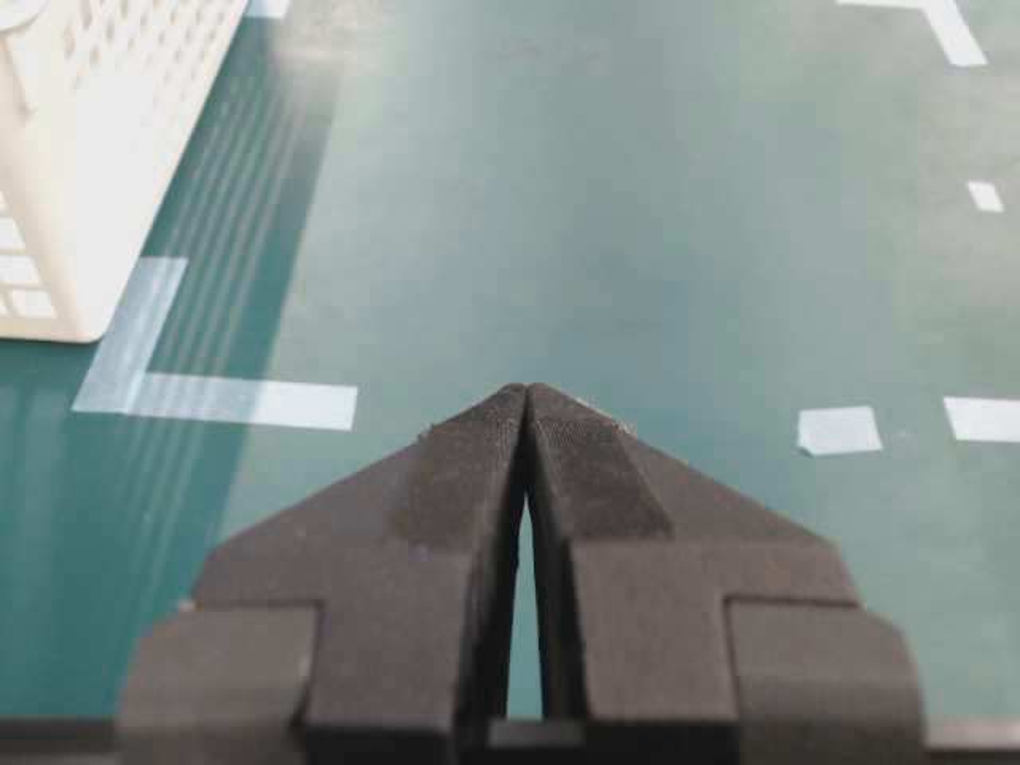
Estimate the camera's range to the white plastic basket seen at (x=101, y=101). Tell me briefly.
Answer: The depth is 11.6 inches.
